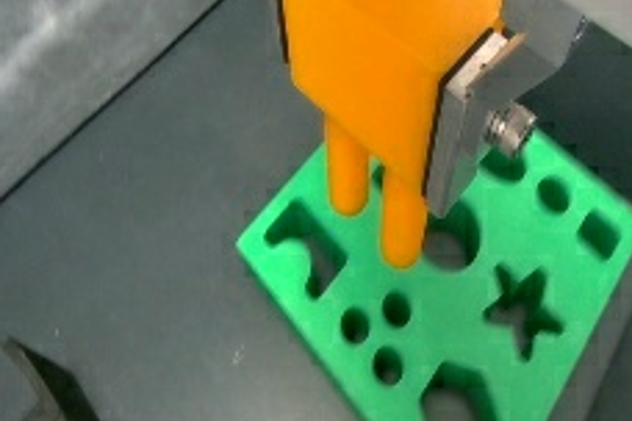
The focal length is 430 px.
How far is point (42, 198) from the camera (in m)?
0.429
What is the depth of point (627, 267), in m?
0.374
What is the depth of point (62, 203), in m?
0.424
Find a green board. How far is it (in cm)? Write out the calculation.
Location: (455, 361)
Edge pixels: (352, 399), (558, 149)
Size in the image = sqrt((558 - 352)**2 + (399 - 149)**2) = 324 px
Real size ~ 23.2 cm
Distance = focal length * real size / size in the image = 430 * 23.2 / 324 = 30.8 cm
